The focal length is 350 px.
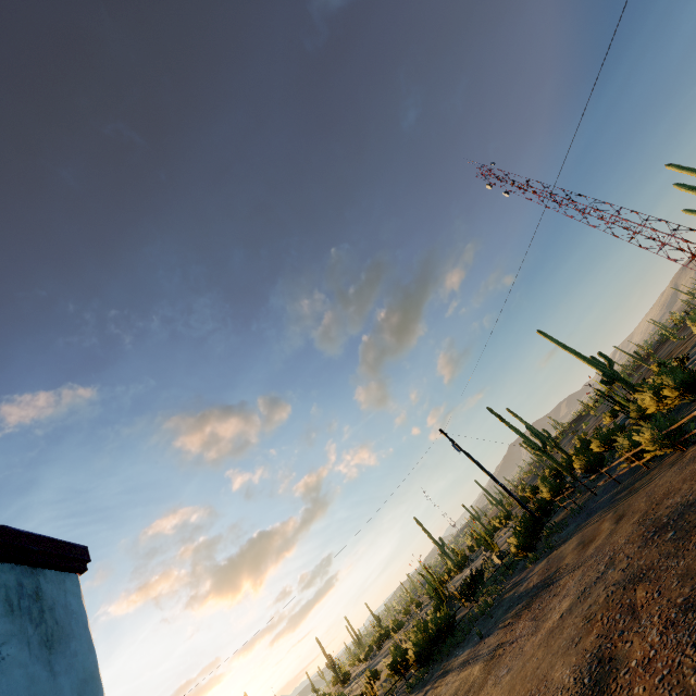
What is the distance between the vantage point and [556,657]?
7469mm

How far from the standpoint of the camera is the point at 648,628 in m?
5.59

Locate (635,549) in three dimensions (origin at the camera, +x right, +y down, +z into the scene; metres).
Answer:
(7.16, 5.02, 8.66)

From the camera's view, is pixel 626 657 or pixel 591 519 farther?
pixel 591 519

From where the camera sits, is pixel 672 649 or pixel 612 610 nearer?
pixel 672 649

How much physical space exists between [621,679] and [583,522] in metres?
13.5

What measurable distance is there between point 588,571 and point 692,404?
13.2 metres

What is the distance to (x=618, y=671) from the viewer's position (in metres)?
5.43

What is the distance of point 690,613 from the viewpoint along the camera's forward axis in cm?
499

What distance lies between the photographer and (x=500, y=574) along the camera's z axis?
66.6 feet

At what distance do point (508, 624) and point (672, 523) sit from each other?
8013 millimetres

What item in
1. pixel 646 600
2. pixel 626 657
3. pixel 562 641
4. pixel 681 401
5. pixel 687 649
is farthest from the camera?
pixel 681 401

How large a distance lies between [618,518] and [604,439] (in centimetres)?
1555

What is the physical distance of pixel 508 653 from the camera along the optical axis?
413 inches

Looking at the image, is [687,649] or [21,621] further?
[687,649]

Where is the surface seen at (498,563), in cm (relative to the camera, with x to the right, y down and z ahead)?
(1211, 1736, 2798)

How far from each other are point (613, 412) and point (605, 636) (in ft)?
213

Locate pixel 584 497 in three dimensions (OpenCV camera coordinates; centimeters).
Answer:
(1433, 906, 2108)

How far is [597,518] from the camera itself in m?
15.0

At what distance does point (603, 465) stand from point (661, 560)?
61.8 ft

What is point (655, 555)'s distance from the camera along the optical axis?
7.51m

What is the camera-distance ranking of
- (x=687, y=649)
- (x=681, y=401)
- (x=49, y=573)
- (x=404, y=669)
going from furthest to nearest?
1. (x=404, y=669)
2. (x=681, y=401)
3. (x=687, y=649)
4. (x=49, y=573)

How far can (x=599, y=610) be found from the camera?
24.7ft
